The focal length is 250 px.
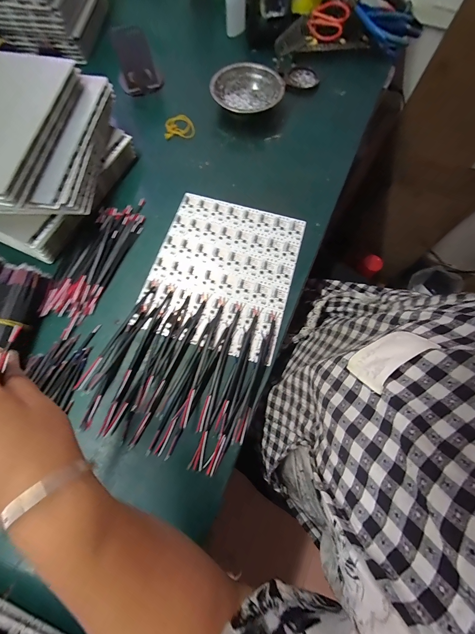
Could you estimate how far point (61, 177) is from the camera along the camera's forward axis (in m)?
0.333

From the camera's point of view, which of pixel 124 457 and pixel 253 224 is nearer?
pixel 124 457

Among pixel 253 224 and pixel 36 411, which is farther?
pixel 253 224

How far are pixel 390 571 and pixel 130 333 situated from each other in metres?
0.329

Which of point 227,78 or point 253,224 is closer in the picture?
point 253,224

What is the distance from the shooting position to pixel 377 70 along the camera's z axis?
1.558 ft

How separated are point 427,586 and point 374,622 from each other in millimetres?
45

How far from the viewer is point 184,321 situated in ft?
1.156

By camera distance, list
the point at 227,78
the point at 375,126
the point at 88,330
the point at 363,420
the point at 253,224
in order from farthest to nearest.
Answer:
1. the point at 375,126
2. the point at 227,78
3. the point at 253,224
4. the point at 88,330
5. the point at 363,420

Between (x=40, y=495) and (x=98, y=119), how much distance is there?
18.27 inches

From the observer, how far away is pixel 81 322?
0.349 metres

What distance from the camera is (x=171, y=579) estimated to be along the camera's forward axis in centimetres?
19.2

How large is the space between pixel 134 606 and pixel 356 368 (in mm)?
233

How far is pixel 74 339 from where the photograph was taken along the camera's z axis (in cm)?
34.3

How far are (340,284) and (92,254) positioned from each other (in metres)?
0.406

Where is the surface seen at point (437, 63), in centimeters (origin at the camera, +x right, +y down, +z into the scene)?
(44.8, -56.9, 56.9)

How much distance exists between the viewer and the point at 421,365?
182mm

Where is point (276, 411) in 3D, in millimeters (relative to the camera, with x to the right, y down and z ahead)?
(51, 124, 332)

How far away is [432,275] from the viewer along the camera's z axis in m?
0.911

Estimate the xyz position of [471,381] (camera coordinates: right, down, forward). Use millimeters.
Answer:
(150, 42, 163)

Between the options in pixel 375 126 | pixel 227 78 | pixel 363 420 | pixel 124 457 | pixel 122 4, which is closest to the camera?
pixel 363 420

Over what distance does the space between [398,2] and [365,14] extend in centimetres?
5.6

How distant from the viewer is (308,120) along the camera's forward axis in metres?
0.449
